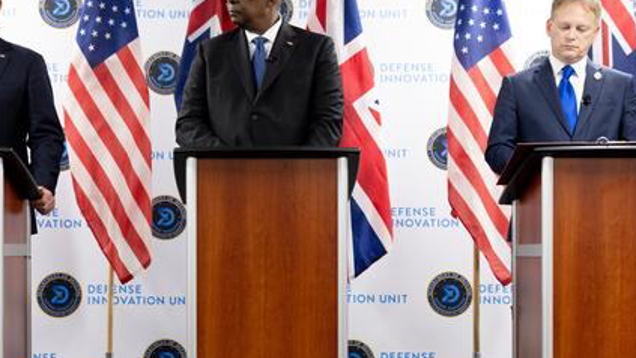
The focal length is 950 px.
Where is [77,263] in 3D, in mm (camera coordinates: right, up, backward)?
(-1346, -476, -5265)

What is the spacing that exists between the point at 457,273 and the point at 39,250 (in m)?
2.36

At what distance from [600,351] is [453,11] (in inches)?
128

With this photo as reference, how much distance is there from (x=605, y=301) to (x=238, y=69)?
1.41 metres

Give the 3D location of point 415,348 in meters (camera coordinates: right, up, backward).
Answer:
(0.55, -0.96, -5.47)

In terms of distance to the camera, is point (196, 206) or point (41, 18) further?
point (41, 18)

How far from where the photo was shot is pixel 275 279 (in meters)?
2.73

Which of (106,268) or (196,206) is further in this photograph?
(106,268)

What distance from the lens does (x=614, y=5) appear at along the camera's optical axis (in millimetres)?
4968

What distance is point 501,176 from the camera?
3.11 meters

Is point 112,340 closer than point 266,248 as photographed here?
No

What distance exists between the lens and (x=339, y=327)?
273 centimetres

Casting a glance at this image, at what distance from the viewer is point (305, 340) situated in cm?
272

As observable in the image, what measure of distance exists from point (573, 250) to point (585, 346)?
0.86 feet

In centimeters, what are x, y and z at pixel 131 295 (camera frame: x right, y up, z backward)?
(-105, -66, -532)

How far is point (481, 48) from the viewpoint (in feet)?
16.3

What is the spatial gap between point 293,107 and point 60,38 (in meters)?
2.59

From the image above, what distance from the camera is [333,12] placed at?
16.5 feet

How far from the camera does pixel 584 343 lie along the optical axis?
265 cm

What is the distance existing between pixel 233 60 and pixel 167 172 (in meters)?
2.26

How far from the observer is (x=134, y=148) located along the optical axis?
4.87 m
